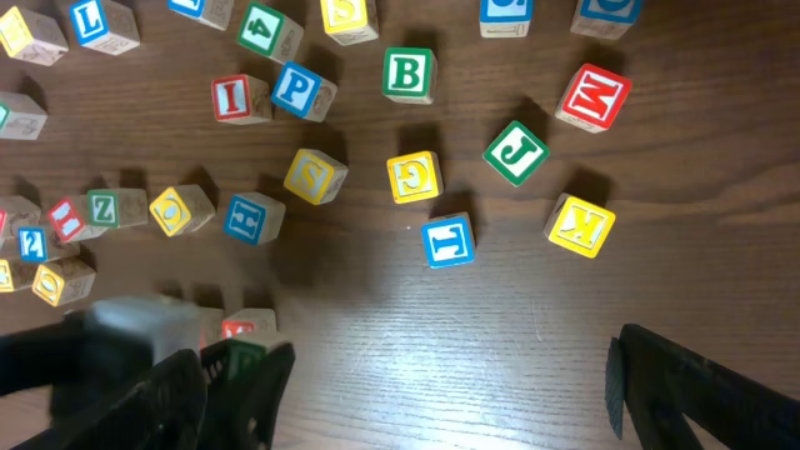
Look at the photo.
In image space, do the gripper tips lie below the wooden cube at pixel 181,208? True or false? true
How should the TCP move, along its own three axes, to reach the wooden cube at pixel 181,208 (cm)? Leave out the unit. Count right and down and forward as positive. -16.6, 4.7, 21.4
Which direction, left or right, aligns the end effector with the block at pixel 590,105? right
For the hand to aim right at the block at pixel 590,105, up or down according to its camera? up
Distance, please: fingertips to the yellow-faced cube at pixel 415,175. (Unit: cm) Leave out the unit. 18.3
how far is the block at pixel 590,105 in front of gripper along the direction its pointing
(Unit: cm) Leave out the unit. 17.1
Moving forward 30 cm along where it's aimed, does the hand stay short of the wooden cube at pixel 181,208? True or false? false
